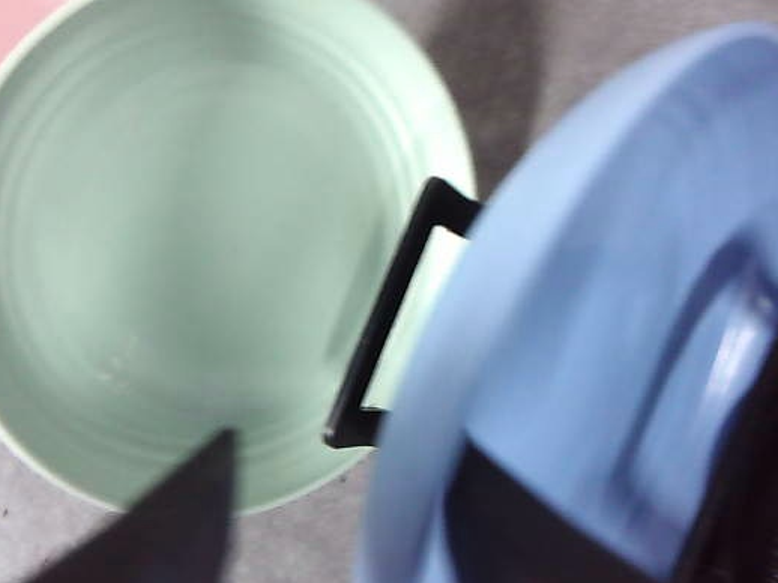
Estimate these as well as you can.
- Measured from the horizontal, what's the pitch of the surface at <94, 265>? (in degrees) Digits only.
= 69
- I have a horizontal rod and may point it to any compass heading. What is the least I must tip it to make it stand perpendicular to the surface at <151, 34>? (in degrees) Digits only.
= 2
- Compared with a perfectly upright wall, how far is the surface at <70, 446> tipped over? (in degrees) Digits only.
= 15
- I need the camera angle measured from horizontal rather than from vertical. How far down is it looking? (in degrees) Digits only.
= 67
